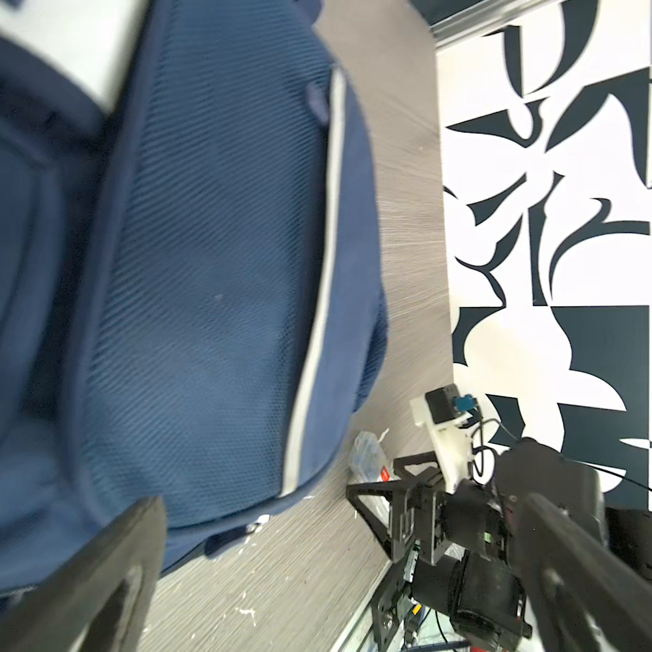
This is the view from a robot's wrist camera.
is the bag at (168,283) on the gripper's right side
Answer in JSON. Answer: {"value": false}
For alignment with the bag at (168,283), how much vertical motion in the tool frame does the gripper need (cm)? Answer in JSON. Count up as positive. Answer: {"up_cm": 3.7}
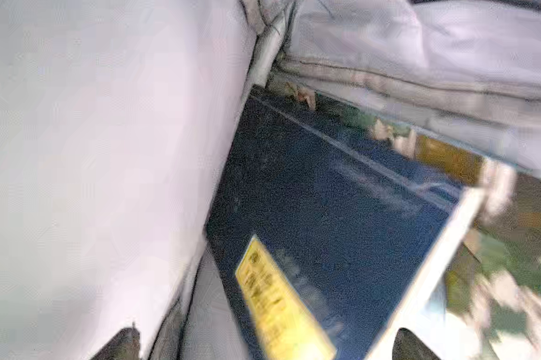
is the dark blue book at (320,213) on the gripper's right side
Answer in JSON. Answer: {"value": true}
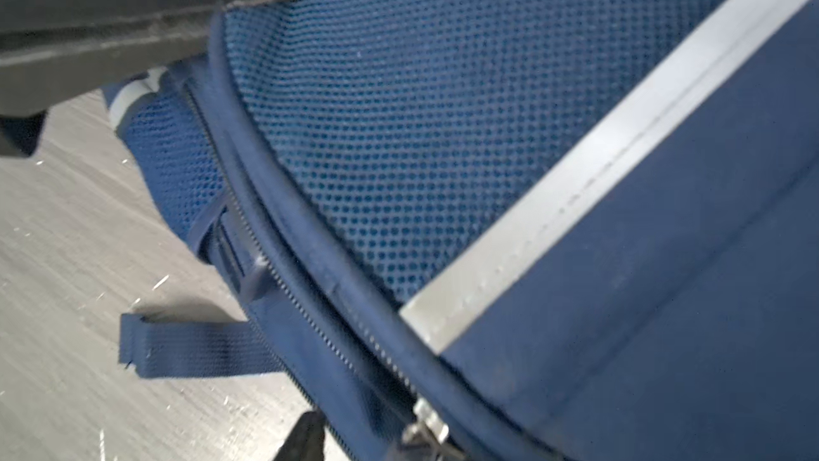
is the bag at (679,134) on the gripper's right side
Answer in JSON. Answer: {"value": true}
